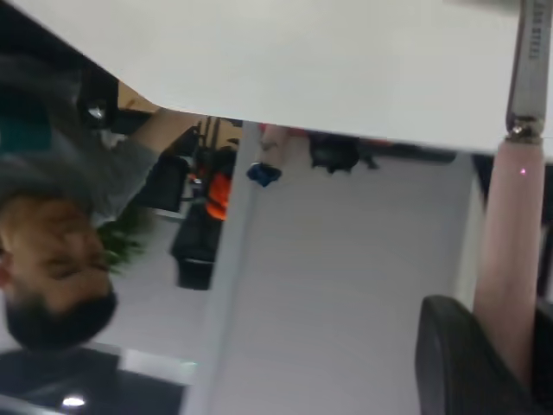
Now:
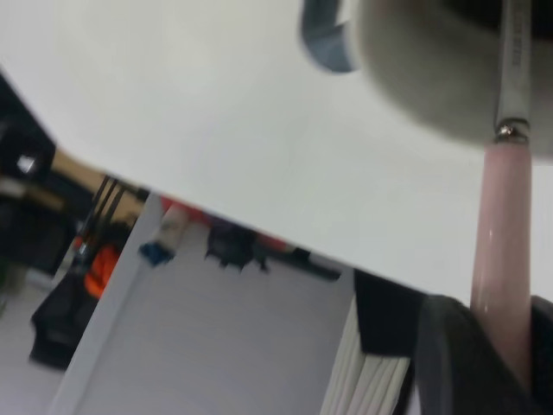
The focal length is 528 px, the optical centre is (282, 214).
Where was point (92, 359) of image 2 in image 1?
[231, 280]
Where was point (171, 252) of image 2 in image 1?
[277, 171]
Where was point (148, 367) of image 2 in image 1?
[282, 279]
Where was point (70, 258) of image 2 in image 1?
[189, 190]
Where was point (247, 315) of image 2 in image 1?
[364, 215]
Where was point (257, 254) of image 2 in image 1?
[363, 154]
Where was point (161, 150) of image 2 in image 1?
[245, 79]
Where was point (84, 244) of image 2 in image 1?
[197, 176]
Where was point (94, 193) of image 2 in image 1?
[194, 126]
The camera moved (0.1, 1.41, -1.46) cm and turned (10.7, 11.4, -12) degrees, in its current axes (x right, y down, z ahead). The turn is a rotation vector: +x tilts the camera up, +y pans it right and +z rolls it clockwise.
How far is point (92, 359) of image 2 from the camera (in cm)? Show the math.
In image 1: (231, 280)
Lens distortion: small
Corrected for the turn = (231, 280) rotated by (-10.7, -11.4, 12) degrees = (93, 364)
Disparity in y = 364 - 359 = 5 px, too small to triangulate
Depth ≈ 150.0 cm
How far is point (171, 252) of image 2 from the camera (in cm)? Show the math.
In image 1: (277, 171)
Lens distortion: small
Corrected for the turn = (277, 171) rotated by (-10.7, -11.4, 12) degrees = (170, 258)
Disparity in y = 258 - 252 = 6 px, too small to triangulate
Depth ≈ 152.1 cm
